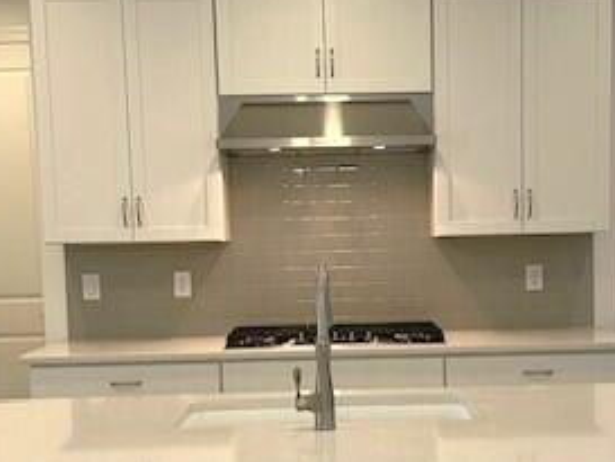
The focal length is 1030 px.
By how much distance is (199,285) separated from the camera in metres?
4.70

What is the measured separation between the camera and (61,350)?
4274 millimetres

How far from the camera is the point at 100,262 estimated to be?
4713 millimetres

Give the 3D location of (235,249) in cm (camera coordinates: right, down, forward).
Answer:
(-32, 9, 468)

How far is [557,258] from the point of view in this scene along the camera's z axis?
4624 millimetres

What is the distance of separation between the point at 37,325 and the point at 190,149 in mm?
2044

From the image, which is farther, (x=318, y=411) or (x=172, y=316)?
(x=172, y=316)

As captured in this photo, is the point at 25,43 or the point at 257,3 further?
the point at 25,43

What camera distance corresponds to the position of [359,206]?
4646 mm

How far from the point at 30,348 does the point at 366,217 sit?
2.30 metres

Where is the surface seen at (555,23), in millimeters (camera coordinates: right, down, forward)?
(1023, -849, 4252)

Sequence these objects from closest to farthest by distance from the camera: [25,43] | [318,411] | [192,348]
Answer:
[318,411], [192,348], [25,43]

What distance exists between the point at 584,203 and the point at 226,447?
252 cm

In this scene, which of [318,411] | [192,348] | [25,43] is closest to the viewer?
[318,411]

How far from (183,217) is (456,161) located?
1.16 m

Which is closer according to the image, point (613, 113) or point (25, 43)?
point (613, 113)

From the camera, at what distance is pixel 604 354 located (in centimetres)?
405

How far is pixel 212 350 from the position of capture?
4.10 meters

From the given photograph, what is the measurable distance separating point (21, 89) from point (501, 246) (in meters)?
2.86

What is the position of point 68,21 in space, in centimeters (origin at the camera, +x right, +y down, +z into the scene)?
(-97, -84, 433)

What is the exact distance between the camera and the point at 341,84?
423 cm

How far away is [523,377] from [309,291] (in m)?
1.11

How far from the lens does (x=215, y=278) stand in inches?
185
